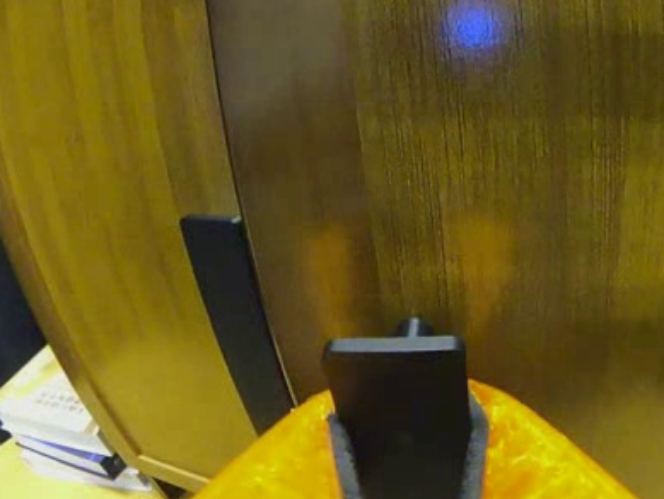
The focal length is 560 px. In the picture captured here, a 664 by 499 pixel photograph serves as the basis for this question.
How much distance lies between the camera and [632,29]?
10.0 centimetres

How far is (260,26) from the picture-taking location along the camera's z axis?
0.388 feet

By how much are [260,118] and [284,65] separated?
16 mm

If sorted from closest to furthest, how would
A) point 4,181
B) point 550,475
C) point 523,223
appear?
point 550,475, point 523,223, point 4,181

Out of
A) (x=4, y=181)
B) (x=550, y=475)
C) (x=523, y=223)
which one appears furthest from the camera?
(x=4, y=181)

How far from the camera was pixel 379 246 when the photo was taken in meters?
0.145

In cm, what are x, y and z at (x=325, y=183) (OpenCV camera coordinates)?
(-0.2, -1.9, 13.7)

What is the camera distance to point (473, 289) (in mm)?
145

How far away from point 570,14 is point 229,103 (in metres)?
0.085

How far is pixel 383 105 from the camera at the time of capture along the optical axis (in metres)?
0.126

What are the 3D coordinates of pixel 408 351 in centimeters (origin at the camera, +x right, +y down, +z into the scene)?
(1.4, 2.3, 10.5)

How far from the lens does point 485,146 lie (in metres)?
0.125

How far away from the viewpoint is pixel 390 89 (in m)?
0.124

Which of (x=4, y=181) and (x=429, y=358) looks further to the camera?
(x=4, y=181)

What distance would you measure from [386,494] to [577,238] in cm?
8.8

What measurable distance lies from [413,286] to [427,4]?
0.084m

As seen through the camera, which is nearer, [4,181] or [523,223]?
[523,223]

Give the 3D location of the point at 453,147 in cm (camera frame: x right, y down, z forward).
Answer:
(2.9, -2.8, 12.7)

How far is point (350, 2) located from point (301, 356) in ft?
0.363

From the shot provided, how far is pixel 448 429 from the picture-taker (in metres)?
0.112

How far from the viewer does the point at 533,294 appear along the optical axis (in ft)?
0.467

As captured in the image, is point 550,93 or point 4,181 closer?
point 550,93

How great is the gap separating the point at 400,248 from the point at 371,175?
0.024 m
